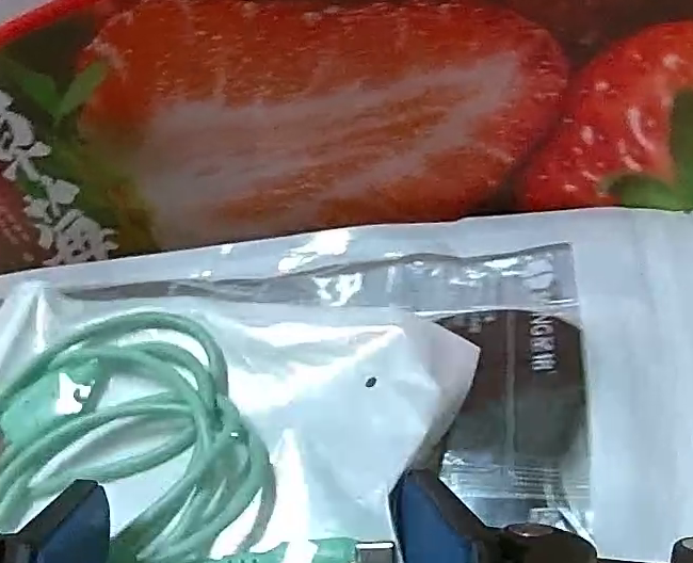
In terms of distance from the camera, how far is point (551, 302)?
0.695 ft

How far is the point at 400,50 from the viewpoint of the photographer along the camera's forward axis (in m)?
0.21

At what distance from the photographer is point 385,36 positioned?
21.1 cm

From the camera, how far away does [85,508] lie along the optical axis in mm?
119

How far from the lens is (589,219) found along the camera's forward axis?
0.773 ft

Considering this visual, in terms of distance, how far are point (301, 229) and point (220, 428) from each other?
0.394 ft

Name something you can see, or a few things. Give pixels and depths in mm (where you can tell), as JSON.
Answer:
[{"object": "larger flat packet", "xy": [629, 332], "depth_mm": 199}, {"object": "coiled green cable", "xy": [117, 406]}]

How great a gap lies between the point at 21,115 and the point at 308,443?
0.17 meters

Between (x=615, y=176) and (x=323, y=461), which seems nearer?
(x=323, y=461)

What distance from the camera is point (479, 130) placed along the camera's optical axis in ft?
0.75

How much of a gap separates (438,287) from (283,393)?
74 millimetres

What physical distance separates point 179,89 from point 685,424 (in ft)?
0.56

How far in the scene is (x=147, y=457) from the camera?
0.528 ft

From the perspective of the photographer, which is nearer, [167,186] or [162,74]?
[162,74]

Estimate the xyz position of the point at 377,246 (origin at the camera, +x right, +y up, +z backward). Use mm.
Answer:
(10, 11, -247)

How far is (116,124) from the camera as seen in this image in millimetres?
250

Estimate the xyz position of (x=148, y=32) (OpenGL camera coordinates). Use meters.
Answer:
(-0.057, 0.074, -0.222)

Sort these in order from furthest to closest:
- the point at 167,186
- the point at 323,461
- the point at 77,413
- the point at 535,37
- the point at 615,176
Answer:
the point at 167,186, the point at 615,176, the point at 535,37, the point at 77,413, the point at 323,461
